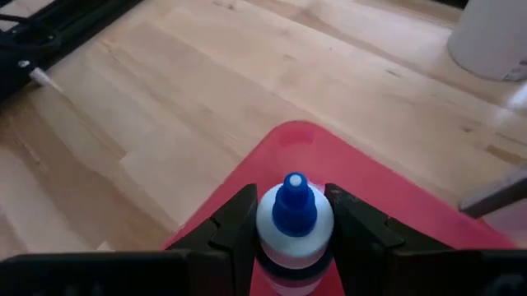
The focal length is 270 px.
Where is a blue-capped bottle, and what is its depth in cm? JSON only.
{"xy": [294, 215], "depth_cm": 7.9}
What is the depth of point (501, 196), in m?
0.134
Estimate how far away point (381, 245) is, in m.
0.061
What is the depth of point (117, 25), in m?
0.322
